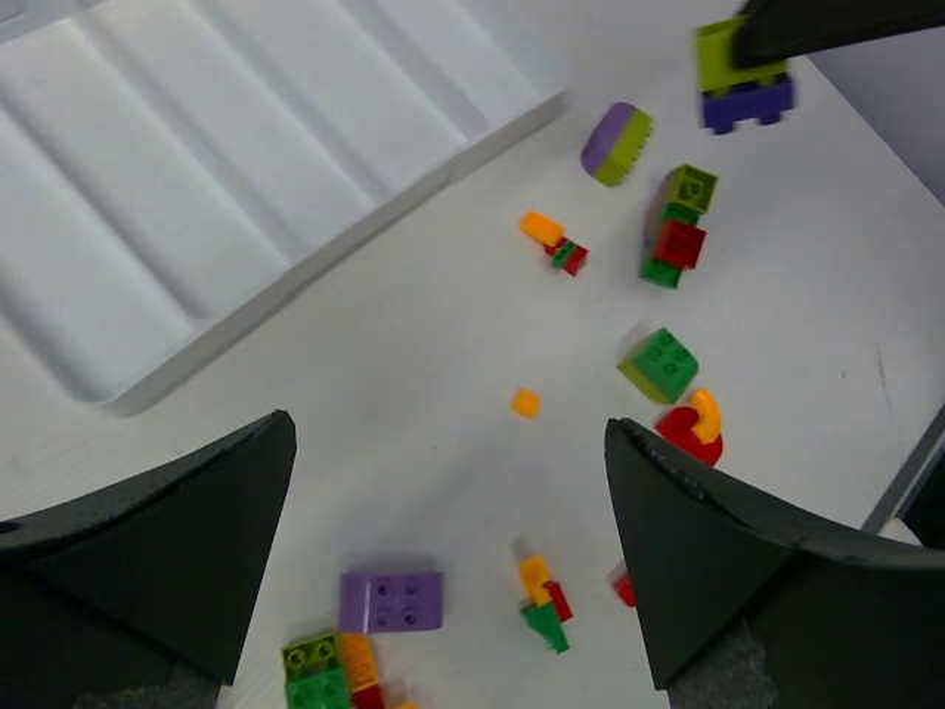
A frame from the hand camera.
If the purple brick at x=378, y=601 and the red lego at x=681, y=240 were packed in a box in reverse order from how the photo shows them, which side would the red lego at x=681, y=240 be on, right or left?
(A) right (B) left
(B)
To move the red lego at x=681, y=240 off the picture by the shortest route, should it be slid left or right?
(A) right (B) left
(A)
